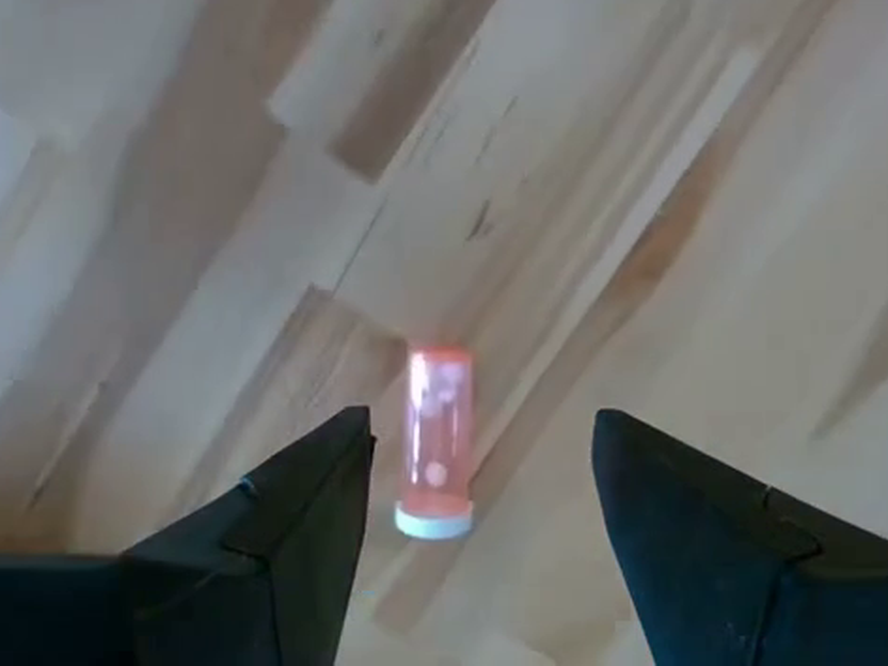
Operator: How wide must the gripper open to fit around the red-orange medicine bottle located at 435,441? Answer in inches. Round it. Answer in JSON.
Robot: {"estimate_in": 1}
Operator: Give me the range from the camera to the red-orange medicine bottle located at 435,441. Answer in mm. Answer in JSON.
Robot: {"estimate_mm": 221}
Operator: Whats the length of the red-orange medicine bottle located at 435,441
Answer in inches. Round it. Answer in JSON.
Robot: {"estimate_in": 3}
